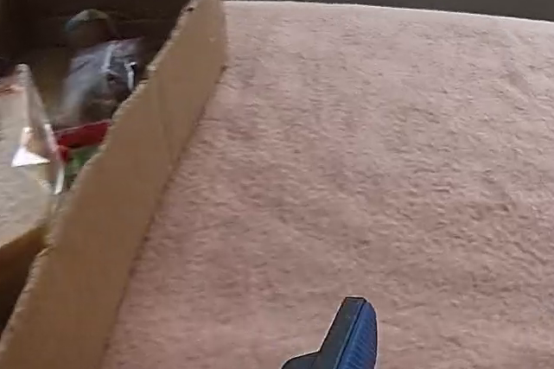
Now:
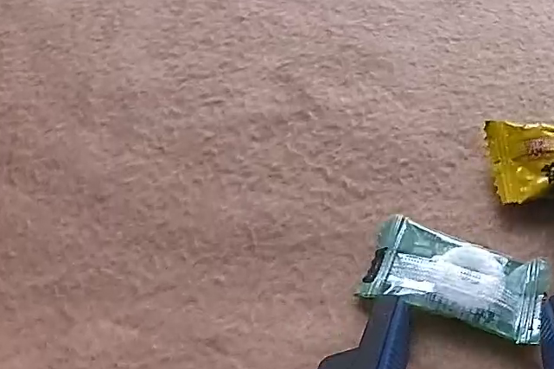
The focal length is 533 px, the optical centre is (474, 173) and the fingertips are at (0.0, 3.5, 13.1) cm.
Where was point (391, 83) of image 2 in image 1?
out of view
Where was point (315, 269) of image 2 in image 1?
[517, 303]
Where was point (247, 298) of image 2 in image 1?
[475, 315]
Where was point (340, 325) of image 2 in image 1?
[532, 335]
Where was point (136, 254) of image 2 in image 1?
[395, 281]
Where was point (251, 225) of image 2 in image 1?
[475, 271]
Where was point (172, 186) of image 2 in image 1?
[418, 241]
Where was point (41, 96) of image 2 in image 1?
[299, 161]
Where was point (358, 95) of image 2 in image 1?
[538, 198]
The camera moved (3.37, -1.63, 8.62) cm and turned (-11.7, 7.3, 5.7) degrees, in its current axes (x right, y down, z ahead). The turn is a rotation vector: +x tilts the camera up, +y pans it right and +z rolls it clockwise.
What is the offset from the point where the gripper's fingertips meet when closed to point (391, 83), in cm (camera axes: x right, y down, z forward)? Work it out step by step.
Match in image 1: out of view, so can't triangulate
Depth by eye: about 17.1 cm
Right of the camera = (x - centre x) * depth / focal length = (391 - 474) * 17.1 / 533 = -2.7 cm
Down from the camera = (y - centre y) * depth / focal length = (83 - 173) * 17.1 / 533 = -2.9 cm
Offset = (right, down, depth) - fingertips = (-2.7, -2.9, 17.1) - (0.0, 3.5, 13.1) = (-2.7, -6.4, 4.0) cm
Between the fingers? no
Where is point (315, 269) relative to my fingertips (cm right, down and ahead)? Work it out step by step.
Match in image 1: (517, 303)
Lens distortion: small
Without the rotation = (517, 303) rotated by (11.7, -7.3, -5.7) degrees = (456, 190)
Disparity in x = 456 - 315 = 141 px
Pixels from centre = 456 - 474 = -18 px
Depth = (focal length * move right - pixels from centre * move ahead) / disparity = (533 * 3.37 - (-18) * 8.62) / 141 = (1796.21 - (-155.16)) / 141 = 1951.37 / 141 = 13.8 cm
Right of the camera: about -4.3 cm
Down from the camera: about 2.6 cm
Offset = (right, down, depth) - fingertips = (-4.3, 2.6, 13.8) - (0.0, 3.5, 13.1) = (-4.3, -0.9, 0.7) cm
Between the fingers? maybe
